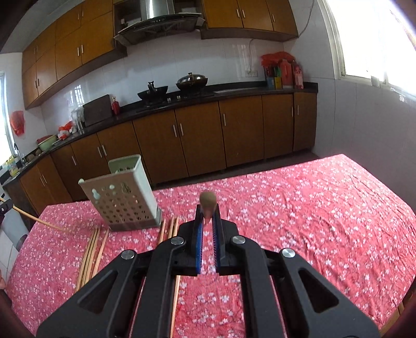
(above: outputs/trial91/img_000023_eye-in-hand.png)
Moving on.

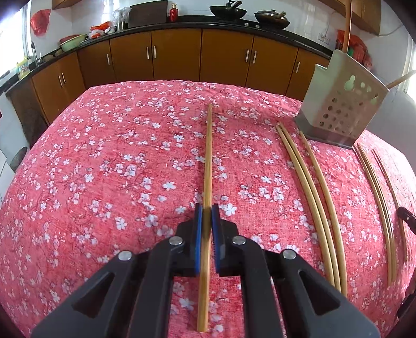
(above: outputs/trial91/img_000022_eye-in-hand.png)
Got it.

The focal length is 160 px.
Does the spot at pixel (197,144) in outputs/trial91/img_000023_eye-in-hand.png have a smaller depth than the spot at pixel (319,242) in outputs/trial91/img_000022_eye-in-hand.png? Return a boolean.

false

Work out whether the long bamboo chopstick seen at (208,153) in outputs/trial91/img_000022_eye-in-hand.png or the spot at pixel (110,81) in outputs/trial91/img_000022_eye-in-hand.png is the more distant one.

spot at pixel (110,81) in outputs/trial91/img_000022_eye-in-hand.png

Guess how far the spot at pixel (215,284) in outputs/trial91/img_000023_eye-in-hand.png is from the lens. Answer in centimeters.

20

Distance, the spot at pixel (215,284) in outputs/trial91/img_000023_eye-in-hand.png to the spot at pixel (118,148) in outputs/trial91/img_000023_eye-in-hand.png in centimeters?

145

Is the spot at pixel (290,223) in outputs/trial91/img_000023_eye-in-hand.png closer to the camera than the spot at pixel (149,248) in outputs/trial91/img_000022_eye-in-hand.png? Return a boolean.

false

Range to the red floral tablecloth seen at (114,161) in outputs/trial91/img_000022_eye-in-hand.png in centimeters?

16

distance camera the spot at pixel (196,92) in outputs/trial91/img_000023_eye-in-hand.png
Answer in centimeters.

146

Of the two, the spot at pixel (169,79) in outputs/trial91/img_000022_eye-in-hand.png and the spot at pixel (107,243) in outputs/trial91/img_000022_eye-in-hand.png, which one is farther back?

spot at pixel (169,79) in outputs/trial91/img_000022_eye-in-hand.png

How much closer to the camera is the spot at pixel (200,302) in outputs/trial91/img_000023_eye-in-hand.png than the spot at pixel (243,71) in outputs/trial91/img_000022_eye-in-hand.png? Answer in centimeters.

95

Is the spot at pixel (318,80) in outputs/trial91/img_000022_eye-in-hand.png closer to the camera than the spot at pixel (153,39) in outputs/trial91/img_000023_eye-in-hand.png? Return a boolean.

true

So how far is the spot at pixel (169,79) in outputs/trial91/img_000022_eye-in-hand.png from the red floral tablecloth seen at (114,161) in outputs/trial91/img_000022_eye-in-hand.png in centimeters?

129

